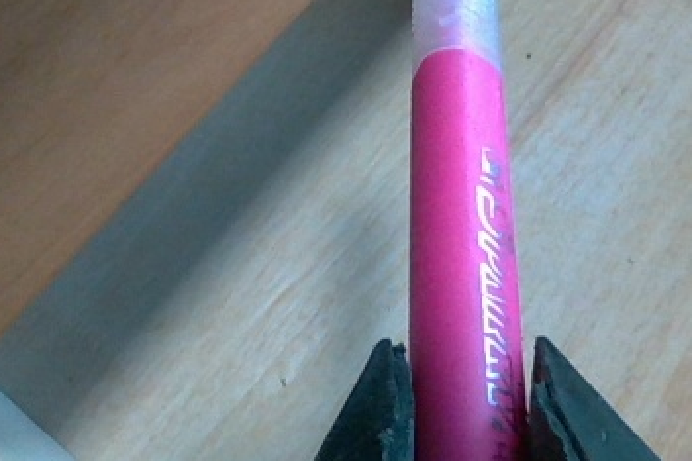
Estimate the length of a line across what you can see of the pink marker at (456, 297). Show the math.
Actual span ~ 1.4 cm
Edge pixels: (410, 301), (519, 293)
Span in the image = sqrt((519 - 410)**2 + (301 - 293)**2) = 109 px
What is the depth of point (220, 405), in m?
0.248
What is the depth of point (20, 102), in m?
0.118
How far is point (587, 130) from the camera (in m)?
0.287
